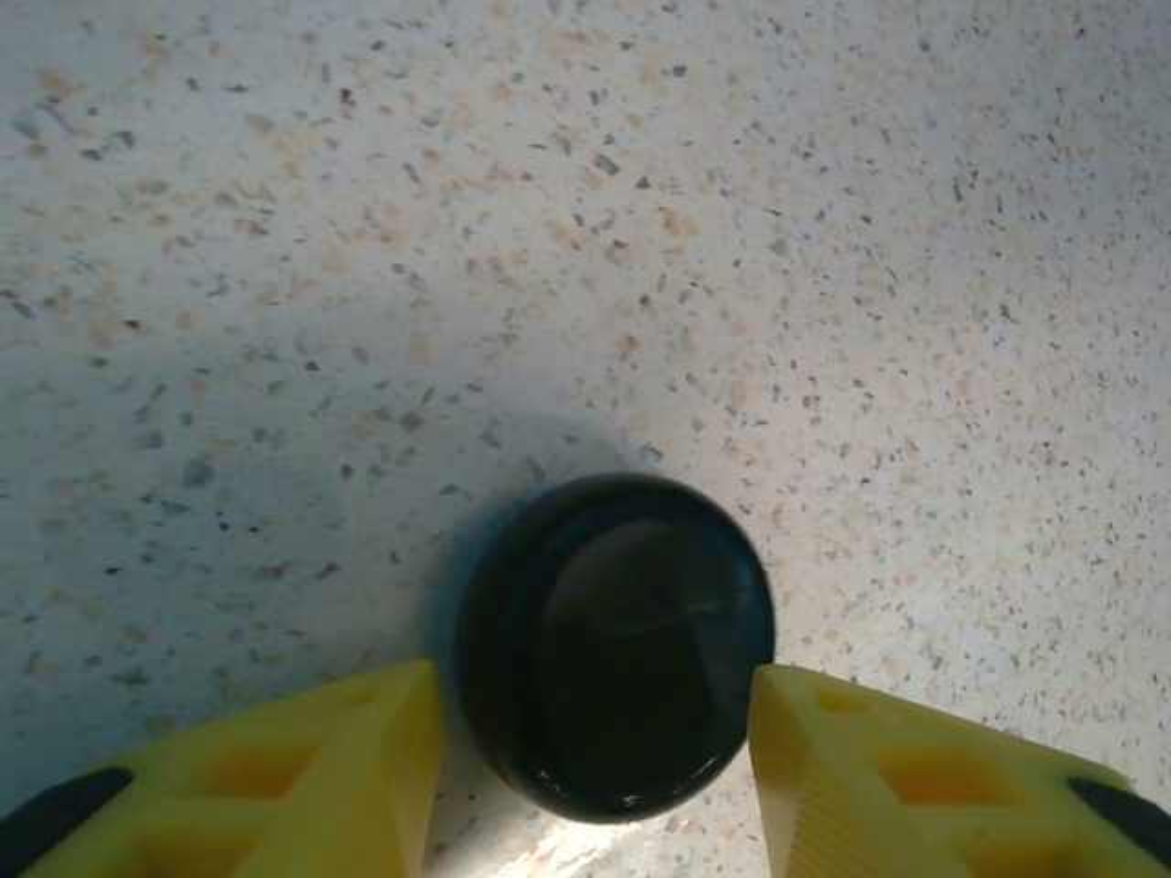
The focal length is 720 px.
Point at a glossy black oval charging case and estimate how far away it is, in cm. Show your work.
Position in the image: (615, 622)
Endpoints: (554, 810), (668, 482)
Size in pixels = √((668 − 554)² + (810 − 482)²) = 347 px
Real size ≈ 4.5 cm
Distance = focal length × real size ÷ size in pixels = 720 × 4.5 ÷ 347 = 9.3 cm
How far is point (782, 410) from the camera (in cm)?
13.9
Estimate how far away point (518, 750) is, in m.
0.088
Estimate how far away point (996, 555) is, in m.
0.162
